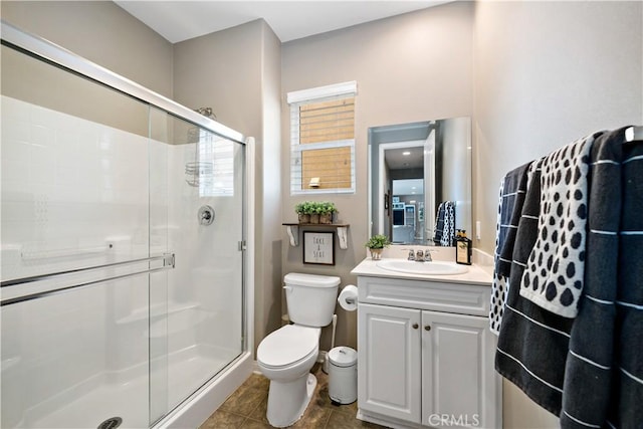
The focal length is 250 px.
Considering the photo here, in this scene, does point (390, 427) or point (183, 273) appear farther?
point (183, 273)

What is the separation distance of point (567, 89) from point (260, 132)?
1796mm

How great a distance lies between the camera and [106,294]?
171 cm

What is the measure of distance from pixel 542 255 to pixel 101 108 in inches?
90.3

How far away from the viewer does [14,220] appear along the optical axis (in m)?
1.33

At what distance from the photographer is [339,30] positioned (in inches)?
84.1

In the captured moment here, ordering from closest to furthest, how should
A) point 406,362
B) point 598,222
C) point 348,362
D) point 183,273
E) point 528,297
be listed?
point 598,222, point 528,297, point 406,362, point 348,362, point 183,273

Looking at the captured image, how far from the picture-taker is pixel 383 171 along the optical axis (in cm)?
204

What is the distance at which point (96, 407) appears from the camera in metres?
1.51

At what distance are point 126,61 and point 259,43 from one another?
1.05 metres

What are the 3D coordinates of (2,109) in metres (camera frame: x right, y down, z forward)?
(-1.63, -0.54, 1.30)

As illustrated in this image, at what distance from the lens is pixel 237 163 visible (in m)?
2.07

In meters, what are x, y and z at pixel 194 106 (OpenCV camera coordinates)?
(-1.14, -0.96, 2.28)

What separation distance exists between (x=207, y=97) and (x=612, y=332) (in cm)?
265

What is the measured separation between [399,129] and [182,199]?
67.9 inches

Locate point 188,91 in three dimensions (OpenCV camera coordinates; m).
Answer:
(-1.21, -1.12, 2.31)

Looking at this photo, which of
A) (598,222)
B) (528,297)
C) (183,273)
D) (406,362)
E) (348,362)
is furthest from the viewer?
(183,273)

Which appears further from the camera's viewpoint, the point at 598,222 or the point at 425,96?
the point at 425,96

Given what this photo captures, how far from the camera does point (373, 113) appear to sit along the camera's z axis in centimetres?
204

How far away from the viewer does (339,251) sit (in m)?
2.12

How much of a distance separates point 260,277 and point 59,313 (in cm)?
121

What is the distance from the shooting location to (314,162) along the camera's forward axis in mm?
2221

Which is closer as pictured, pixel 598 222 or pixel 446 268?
pixel 598 222
